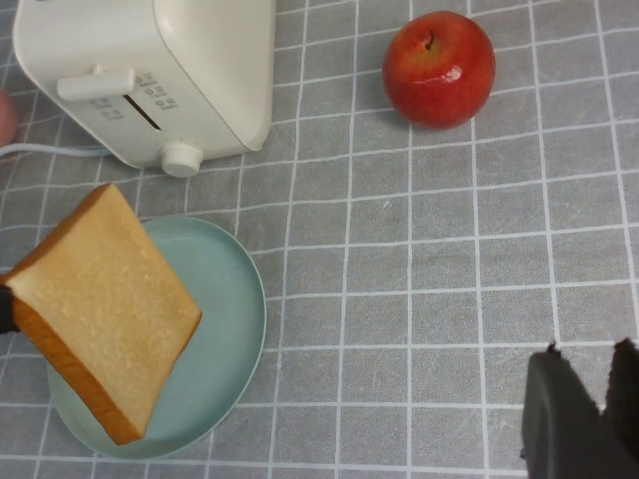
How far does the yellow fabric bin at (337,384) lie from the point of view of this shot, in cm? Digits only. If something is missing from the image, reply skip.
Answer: skip
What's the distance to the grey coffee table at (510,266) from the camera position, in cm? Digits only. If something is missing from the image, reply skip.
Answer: 40.5
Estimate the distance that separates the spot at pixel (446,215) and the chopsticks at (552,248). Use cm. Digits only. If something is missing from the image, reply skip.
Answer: skip
